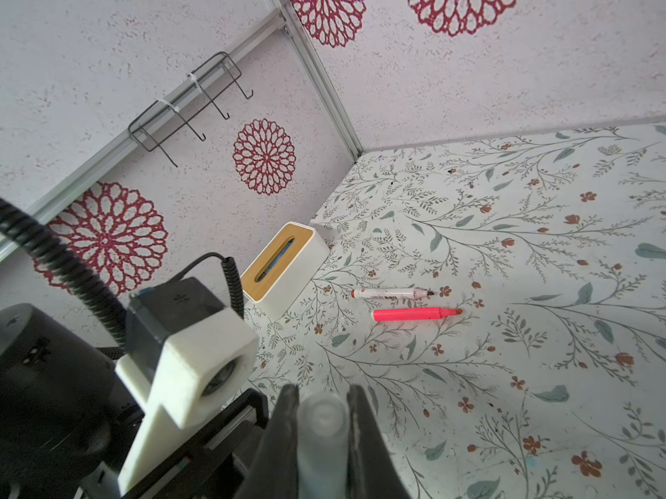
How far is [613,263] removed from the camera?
0.313 metres

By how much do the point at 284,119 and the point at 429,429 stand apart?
0.670 metres

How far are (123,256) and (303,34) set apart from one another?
2.032ft

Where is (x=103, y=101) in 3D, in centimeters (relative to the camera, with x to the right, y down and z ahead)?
(-40.5, -24.5, 46.9)

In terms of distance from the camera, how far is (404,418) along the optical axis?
0.323 meters

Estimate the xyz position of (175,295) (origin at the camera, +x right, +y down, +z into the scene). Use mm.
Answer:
(-66, 18, 114)

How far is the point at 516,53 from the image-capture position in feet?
1.510

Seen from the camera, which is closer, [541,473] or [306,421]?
[306,421]

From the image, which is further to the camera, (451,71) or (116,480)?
(451,71)

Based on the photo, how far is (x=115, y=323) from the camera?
0.392 feet

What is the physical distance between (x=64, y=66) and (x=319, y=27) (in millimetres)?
496

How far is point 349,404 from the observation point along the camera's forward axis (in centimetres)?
7.8

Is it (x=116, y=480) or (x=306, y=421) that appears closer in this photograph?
(x=306, y=421)

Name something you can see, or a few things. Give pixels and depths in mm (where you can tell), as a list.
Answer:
- clear cap (322, 436)
- pink-red pen (414, 314): 384 mm
- white-barrelled pen (391, 293): 421 mm

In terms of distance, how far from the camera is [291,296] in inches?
21.24

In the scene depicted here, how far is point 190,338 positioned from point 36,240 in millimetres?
67

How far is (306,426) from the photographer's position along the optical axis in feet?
0.241

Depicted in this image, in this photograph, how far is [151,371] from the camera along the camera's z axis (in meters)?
0.106
